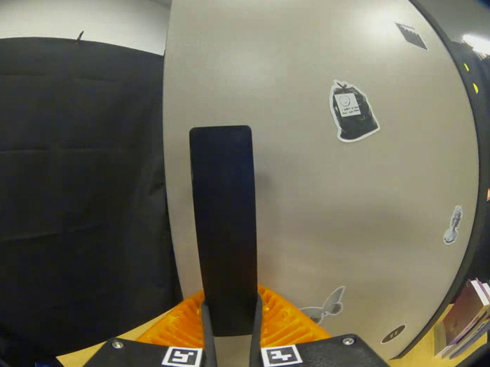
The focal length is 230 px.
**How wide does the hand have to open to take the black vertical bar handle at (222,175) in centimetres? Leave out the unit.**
3.1

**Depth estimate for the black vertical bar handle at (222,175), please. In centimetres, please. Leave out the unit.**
11.2

